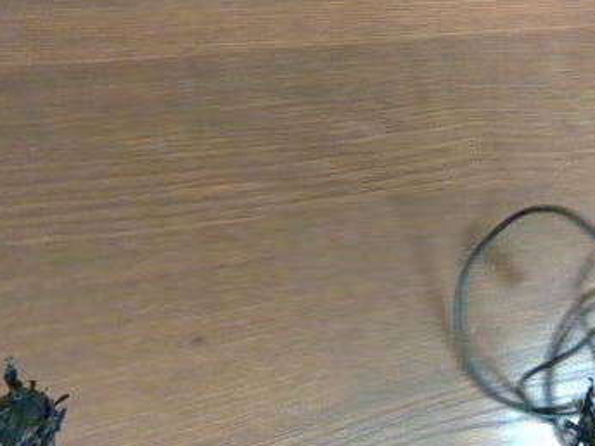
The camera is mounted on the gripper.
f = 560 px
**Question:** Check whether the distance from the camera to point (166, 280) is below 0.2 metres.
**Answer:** nope

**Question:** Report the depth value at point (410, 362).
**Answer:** It's roughly 0.360 metres from the lens.

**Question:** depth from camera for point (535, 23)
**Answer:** It's roughly 0.401 metres from the lens.

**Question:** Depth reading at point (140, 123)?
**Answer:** Its depth is about 0.341 metres.

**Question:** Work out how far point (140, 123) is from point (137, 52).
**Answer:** Estimated: 0.043 metres.

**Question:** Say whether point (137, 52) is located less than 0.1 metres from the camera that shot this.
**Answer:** nope

